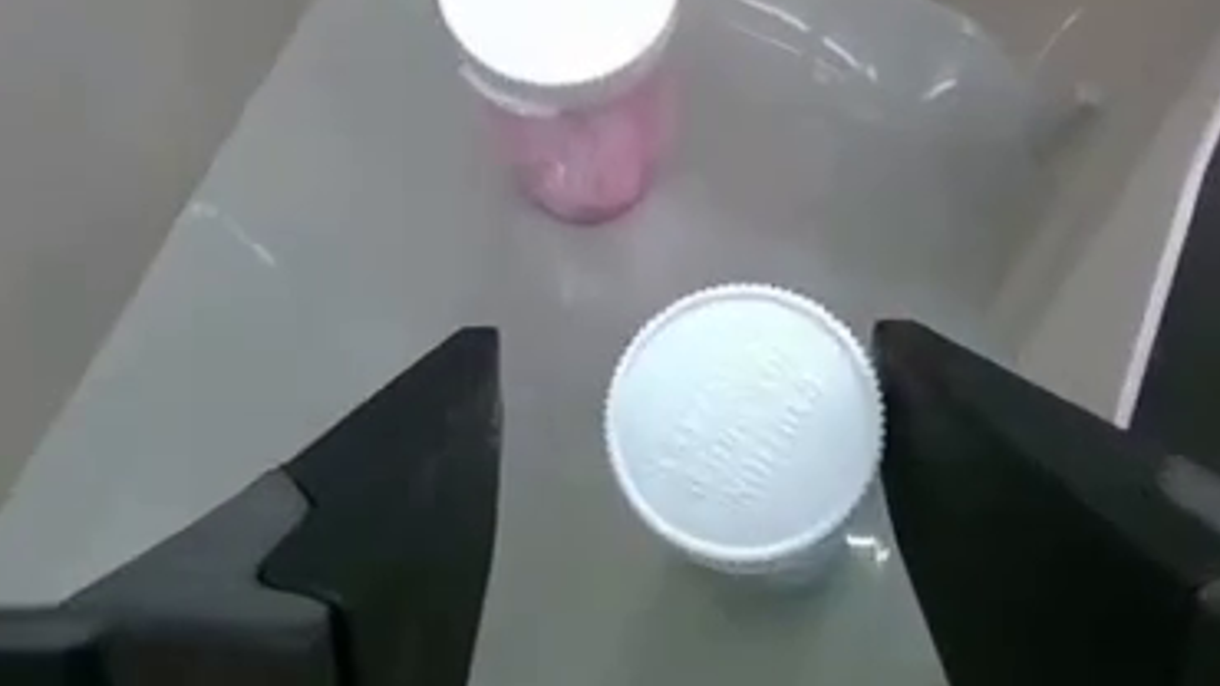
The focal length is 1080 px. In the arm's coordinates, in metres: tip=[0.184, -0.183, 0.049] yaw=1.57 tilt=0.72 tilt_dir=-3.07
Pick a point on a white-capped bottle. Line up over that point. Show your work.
White-capped bottle: at (736, 430)
Going straight down, the gripper lands at: (711, 378)
Gap right in the picture ≈ 0.001 m
Gap up in the picture ≈ -0.007 m
Picture right, in the arm's axes = (cos(yaw), sin(yaw)) = (cos(1.57), sin(1.57)) = (0.001, 1.000)
Picture up, in the arm's axes = (-sin(yaw), cos(yaw)) = (-1.000, 0.001)
Move = gap right × picture right + gap up × picture up = 0.001 × (0.001, 1.000) + (-0.007) × (-1.000, 0.001) = (0.007, 0.001) m
New position = tip + move = (0.184, -0.183) + (0.007, 0.001) = (0.191, -0.182) m
Length of the move = √(0.007² + 0.001²) = 0.007 m
Lined up to begin with (within 0.02 m)? 0.007 < 0.02, so yes
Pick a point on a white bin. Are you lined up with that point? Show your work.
White bin: at (153, 107)
Going straight down, the gripper lands at: (711, 378)
Gap right in the picture ≈ -0.079 m
Gap up in the picture ≈ 0.045 m
Picture right, in the arm's axes = (cos(yaw), sin(yaw)) = (cos(1.57), sin(1.57)) = (0.001, 1.000)
Picture up, in the arm's axes = (-sin(yaw), cos(yaw)) = (-1.000, 0.001)
Move = gap right × picture right + gap up × picture up = -0.079 × (0.001, 1.000) + 0.045 × (-1.000, 0.001) = (-0.045, -0.079) m
New position = tip + move = (0.184, -0.183) + (-0.045, -0.079) = (0.139, -0.262) m
Length of the move = √((-0.045)² + (-0.079)²) = 0.091 m
Lined up (within 0.02 m)? 0.091 ≥ 0.02, so no
